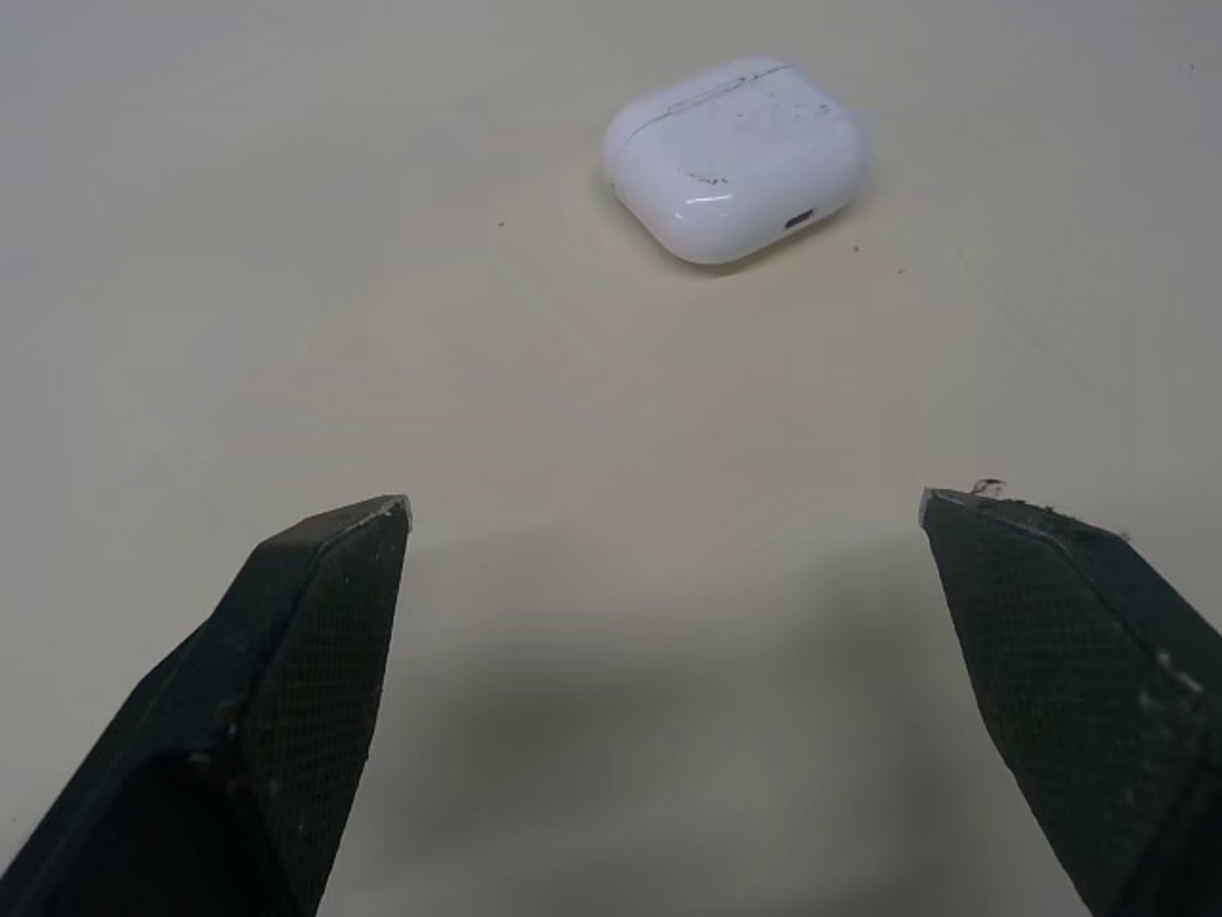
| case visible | true |
